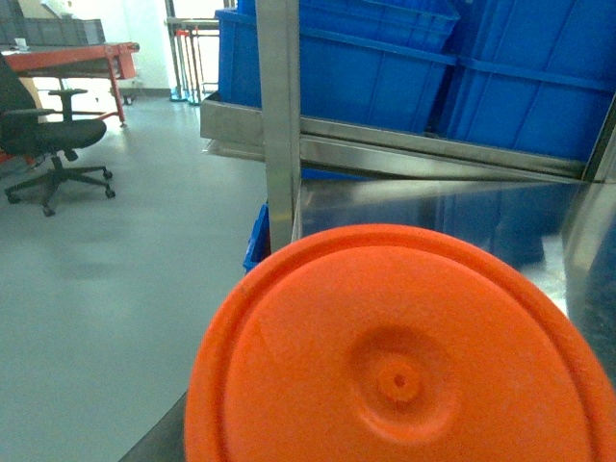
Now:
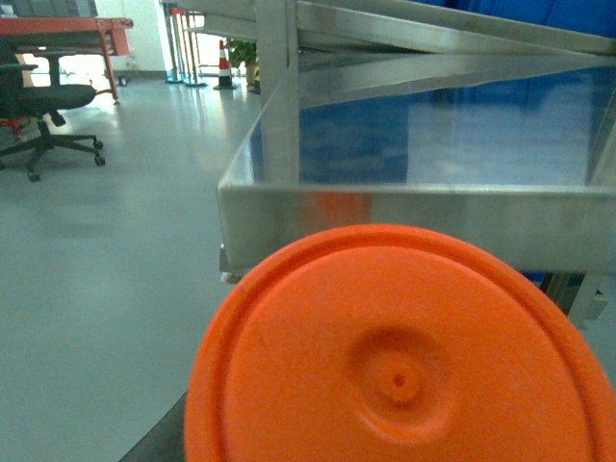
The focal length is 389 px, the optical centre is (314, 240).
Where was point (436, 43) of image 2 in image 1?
[418, 170]
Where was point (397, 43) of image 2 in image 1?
[385, 170]
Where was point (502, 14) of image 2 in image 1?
[476, 139]
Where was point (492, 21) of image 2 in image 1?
[466, 148]
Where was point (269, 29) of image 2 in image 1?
[275, 161]
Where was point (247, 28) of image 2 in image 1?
[256, 151]
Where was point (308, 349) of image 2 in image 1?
moved
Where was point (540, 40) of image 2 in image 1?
[508, 164]
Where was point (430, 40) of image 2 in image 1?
[413, 167]
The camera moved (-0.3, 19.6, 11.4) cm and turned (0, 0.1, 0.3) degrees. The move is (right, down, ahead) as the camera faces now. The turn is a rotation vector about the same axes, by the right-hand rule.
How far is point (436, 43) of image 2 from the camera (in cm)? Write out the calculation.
Match in image 1: (418, 170)
Lens distortion: small
Corrected for the turn = (418, 170) rotated by (0, -0.1, -0.3) degrees = (417, 169)
Disparity in y = 169 - 43 = 126 px
Pixels from centre = 169 - 240 = -71 px
Depth = (focal length * move down - pixels from centre * move ahead) / disparity = (389 * 19.6 - (-71) * 11.4) / 126 = (7624.4 - (-809.4)) / 126 = 8433.8 / 126 = 66.9 cm
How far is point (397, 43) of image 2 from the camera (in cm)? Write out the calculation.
Match in image 1: (385, 170)
Lens distortion: small
Corrected for the turn = (385, 170) rotated by (0, -0.1, -0.3) degrees = (384, 170)
Disparity in y = 170 - 43 = 127 px
Pixels from centre = 170 - 240 = -70 px
Depth = (focal length * move down - pixels from centre * move ahead) / disparity = (389 * 19.6 - (-70) * 11.4) / 127 = (7624.4 - (-798)) / 127 = 8422.4 / 127 = 66.3 cm
